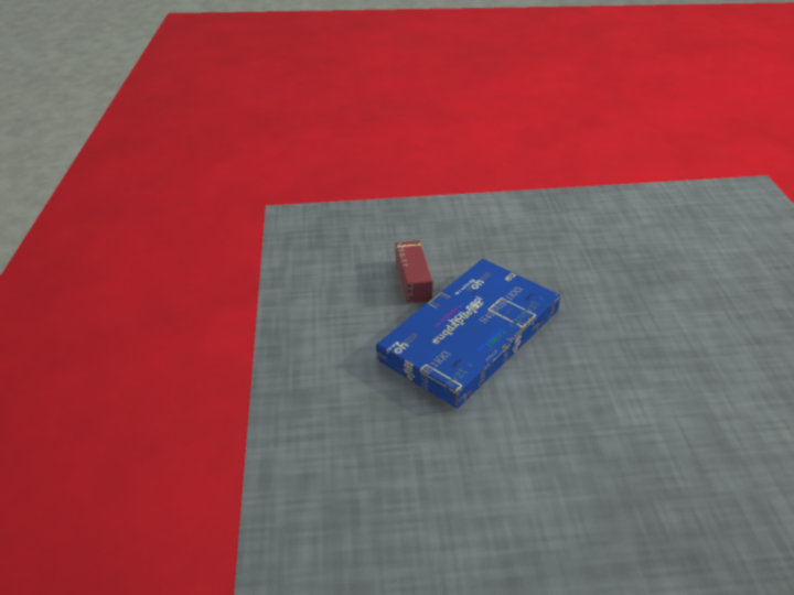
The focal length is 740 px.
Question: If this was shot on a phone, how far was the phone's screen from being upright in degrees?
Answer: 40

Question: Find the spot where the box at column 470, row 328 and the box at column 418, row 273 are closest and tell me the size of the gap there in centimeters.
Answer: 0.9

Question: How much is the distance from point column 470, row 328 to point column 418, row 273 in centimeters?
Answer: 6.4

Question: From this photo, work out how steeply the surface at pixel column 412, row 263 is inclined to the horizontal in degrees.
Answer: 0

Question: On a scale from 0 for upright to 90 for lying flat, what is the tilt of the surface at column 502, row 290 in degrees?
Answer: 90

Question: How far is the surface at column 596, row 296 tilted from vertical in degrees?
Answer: 90

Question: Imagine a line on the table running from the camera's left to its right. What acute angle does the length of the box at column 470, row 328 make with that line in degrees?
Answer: 50

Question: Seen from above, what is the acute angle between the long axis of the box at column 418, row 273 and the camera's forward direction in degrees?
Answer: 9

